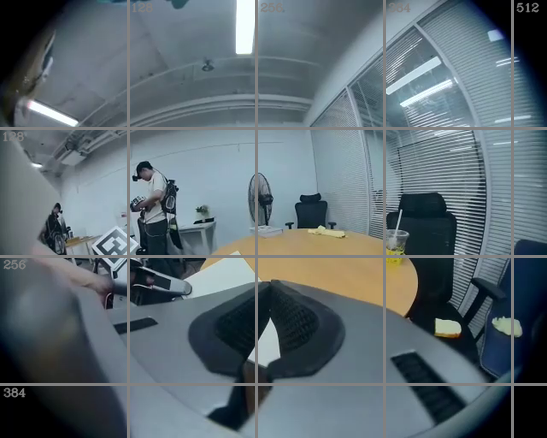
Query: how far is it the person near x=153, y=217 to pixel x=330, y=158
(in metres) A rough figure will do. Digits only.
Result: 2.4
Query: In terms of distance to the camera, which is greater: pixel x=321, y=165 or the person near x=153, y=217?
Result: pixel x=321, y=165
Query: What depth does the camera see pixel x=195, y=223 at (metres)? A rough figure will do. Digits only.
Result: 2.0
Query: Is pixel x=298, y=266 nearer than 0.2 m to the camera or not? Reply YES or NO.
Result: NO
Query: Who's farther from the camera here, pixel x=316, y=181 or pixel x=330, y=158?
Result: pixel x=316, y=181
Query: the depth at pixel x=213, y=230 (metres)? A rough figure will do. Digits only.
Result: 2.2
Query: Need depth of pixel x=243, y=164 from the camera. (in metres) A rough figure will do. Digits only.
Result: 2.2
